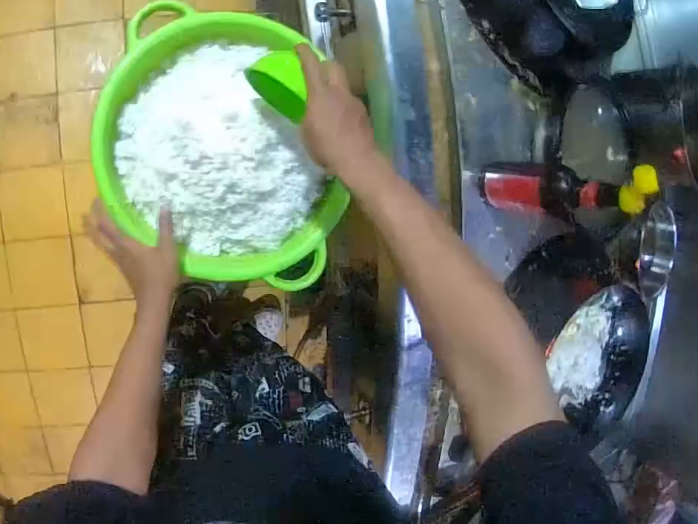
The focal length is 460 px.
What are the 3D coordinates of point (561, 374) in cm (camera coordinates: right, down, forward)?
(41.3, 20.3, 77.4)

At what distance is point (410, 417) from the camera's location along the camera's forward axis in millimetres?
678

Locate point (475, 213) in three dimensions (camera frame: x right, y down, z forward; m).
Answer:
(0.207, -0.074, 0.716)

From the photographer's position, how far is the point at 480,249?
734mm

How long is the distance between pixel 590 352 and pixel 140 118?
0.88m

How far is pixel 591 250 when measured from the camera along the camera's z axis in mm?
821

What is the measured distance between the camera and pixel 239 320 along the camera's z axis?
1.24m

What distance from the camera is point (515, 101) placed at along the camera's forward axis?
710 mm

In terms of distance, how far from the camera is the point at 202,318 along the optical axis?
109.0 cm

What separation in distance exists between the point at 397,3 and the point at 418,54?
0.246 feet

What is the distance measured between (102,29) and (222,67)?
728 mm

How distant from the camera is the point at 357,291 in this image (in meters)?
0.85

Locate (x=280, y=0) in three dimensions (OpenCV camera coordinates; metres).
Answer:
(-0.150, -0.752, 1.162)

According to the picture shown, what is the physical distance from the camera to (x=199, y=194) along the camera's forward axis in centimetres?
56.6

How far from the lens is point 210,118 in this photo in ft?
1.75
